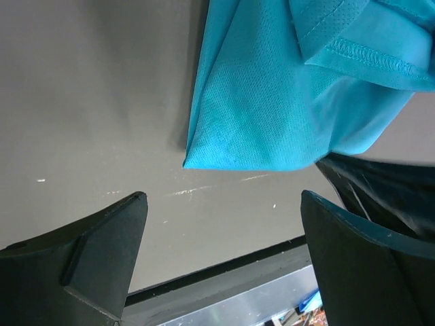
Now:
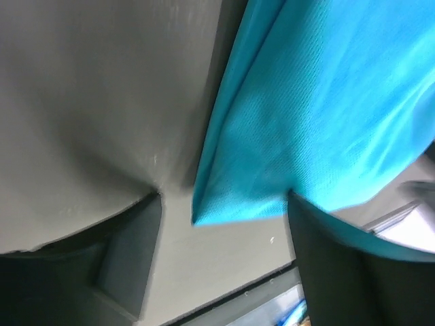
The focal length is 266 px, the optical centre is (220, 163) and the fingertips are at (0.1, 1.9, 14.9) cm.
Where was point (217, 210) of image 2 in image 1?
[202, 157]
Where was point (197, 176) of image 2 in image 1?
[188, 130]
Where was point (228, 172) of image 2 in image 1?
[208, 127]
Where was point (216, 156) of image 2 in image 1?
[200, 116]
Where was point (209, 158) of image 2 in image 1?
[195, 117]
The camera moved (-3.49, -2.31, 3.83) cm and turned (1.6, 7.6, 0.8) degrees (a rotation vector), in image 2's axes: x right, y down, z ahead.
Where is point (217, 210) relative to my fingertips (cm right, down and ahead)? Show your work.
Same point in image 1: (202, 157)
Lens distortion: small
With the camera's turn undone = (202, 157) rotated by (-1.6, -7.6, -0.8) degrees = (166, 165)
Disparity in x = 166 - 217 = -51 px
Pixels from centre = 166 - 220 = -54 px
Depth = (focal length * move right - pixels from centre * move ahead) / disparity = (266 * (-3.49) - (-54) * 3.83) / (-51) = (-928.34 - (-206.82)) / (-51) = -721.52 / (-51) = 14.1 cm
Right of the camera = (x - centre x) * depth / focal length = (217 - 220) * 14.1 / 266 = -0.2 cm
Down from the camera = (y - centre y) * depth / focal length = (210 - 163) * 14.1 / 266 = 2.5 cm
From the fingertips = (right, down, depth) - fingertips = (-0.2, 2.5, 14.1) - (0.1, 1.9, 14.9) = (-0.3, 0.6, -0.8) cm
Is that point where the fingertips would close? yes
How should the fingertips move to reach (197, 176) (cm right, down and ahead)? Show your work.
Same point in image 1: (188, 130)
Lens distortion: small
With the camera's turn undone = (188, 130) rotated by (-1.6, -7.6, -0.8) degrees = (151, 137)
Disparity in x = 151 - 197 = -46 px
Pixels from centre = 151 - 220 = -69 px
Depth = (focal length * move right - pixels from centre * move ahead) / disparity = (266 * (-3.49) - (-69) * 3.83) / (-46) = (-928.34 - (-264.27)) / (-46) = -664.07 / (-46) = 14.4 cm
Right of the camera = (x - centre x) * depth / focal length = (197 - 220) * 14.4 / 266 = -1.2 cm
Down from the camera = (y - centre y) * depth / focal length = (176 - 163) * 14.4 / 266 = 0.7 cm
From the fingertips = (right, down, depth) - fingertips = (-1.2, 0.7, 14.4) - (0.1, 1.9, 14.9) = (-1.3, -1.2, -0.5) cm
Is that point where the fingertips would close? maybe
